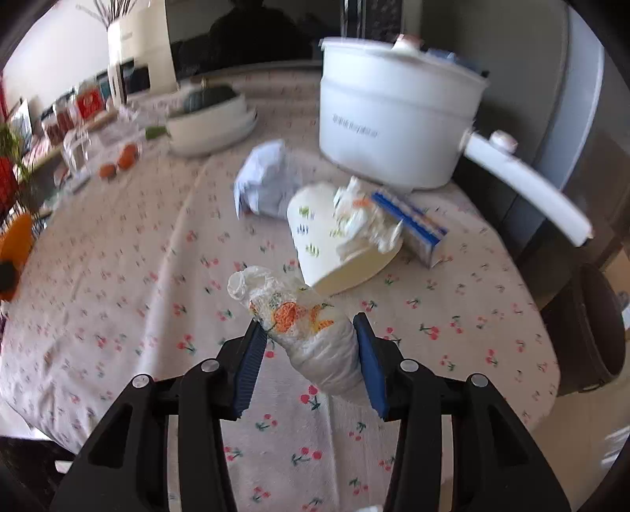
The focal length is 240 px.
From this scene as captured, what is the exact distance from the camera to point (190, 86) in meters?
0.381

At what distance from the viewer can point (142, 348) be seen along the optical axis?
0.163 metres

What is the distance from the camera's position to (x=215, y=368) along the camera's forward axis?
72 millimetres

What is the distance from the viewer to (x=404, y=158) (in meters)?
0.248

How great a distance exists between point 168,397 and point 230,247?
17.2cm

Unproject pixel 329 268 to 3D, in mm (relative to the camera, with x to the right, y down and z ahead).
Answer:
(13, 5, 162)

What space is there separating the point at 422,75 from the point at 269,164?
17.8cm

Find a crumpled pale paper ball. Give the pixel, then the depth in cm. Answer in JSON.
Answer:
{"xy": [266, 183], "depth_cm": 21.1}

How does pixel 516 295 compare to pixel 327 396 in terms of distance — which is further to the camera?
pixel 516 295

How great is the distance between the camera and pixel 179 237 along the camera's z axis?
224 millimetres

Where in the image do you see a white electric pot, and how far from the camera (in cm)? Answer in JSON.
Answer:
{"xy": [394, 114], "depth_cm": 21.2}

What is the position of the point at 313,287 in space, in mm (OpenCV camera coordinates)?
(2, 19, 170)

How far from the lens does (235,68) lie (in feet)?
1.126

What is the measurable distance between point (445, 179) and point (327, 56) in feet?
0.738

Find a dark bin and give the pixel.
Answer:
(587, 331)

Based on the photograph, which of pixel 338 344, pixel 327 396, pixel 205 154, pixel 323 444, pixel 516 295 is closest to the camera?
pixel 338 344

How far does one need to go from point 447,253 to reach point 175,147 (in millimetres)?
431

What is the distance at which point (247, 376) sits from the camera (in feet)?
0.265

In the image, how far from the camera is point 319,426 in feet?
0.415
